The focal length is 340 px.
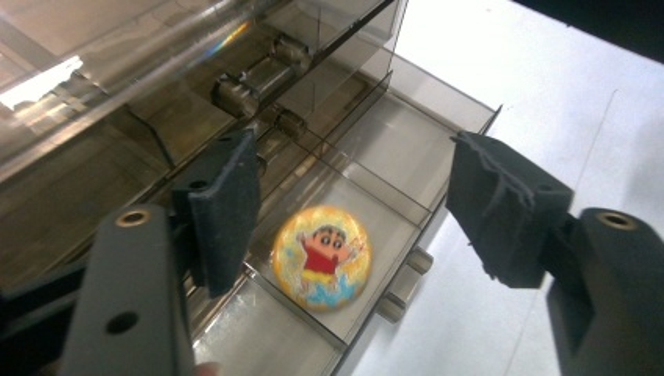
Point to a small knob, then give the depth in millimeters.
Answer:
(403,284), 143 millimeters

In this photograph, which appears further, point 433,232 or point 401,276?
point 433,232

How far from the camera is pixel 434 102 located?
0.205 m

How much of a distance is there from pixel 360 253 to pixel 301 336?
45 millimetres

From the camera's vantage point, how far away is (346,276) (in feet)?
0.505

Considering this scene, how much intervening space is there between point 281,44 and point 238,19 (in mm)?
16

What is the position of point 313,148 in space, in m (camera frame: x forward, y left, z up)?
(0.191, 0.010, 0.023)

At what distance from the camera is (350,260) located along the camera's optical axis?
0.158m

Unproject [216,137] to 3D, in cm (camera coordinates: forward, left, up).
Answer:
(9.9, 3.4, 1.5)

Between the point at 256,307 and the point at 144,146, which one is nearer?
the point at 144,146

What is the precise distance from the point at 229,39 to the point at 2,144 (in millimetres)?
54

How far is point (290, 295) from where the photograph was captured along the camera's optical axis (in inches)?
5.89

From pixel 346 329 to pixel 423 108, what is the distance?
140mm

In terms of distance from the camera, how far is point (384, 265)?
164mm

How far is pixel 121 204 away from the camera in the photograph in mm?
90

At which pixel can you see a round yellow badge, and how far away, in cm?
[321,257], 15.7 cm

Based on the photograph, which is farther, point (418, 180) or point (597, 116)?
point (597, 116)

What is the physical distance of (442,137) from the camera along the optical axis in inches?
8.24

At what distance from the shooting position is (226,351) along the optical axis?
137 millimetres
